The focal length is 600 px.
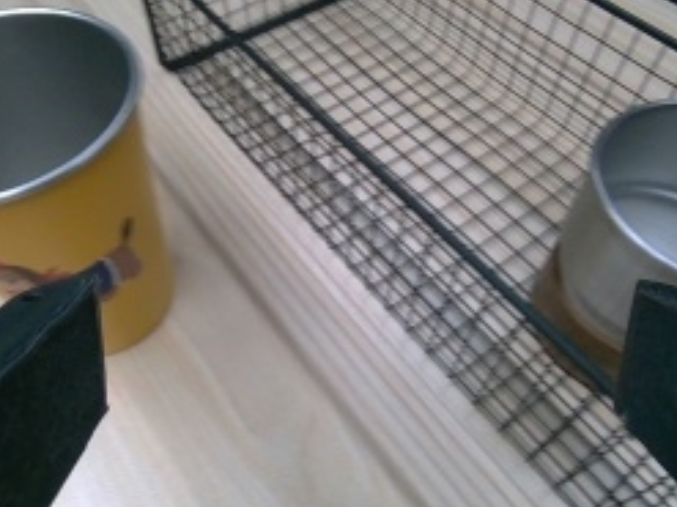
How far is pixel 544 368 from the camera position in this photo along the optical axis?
0.246 meters

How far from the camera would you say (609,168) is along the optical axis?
22.2 cm

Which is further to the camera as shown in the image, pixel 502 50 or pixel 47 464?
pixel 502 50

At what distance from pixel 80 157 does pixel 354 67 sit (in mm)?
231

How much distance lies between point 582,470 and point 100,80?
0.722 ft

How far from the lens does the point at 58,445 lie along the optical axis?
74 mm

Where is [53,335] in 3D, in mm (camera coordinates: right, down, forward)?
(-36, 10, 72)

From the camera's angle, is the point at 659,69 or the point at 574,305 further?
the point at 659,69

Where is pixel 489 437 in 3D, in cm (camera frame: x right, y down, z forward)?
(5.6, 6.9, 22.8)

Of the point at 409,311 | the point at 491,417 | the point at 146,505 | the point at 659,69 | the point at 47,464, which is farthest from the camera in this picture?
the point at 659,69

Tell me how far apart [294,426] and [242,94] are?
0.637 feet

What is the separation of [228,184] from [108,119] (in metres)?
0.092

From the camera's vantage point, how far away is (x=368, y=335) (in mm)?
251

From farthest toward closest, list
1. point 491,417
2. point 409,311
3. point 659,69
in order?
1. point 659,69
2. point 409,311
3. point 491,417

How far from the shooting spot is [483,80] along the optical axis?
0.347 metres

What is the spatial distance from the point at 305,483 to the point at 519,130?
215 millimetres

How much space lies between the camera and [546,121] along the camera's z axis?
0.330 metres

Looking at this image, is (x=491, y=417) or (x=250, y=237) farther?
(x=250, y=237)

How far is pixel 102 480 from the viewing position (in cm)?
21.2

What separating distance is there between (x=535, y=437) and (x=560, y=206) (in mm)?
117

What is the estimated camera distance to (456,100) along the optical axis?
0.334 m

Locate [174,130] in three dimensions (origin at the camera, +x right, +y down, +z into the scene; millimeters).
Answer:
(-89, -67, 318)

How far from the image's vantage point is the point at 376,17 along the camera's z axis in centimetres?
38.0
